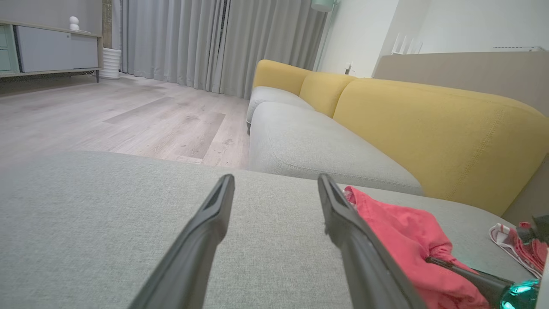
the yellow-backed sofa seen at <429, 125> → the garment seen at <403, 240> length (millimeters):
752
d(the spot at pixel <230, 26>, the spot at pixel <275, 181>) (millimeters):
3429
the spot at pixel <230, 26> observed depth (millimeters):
3062
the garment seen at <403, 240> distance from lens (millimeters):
226
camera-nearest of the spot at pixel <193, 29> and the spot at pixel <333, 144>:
spot at pixel <333, 144>
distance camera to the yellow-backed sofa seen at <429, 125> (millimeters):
783
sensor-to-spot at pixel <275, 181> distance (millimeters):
403
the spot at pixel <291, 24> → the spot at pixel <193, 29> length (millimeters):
1448
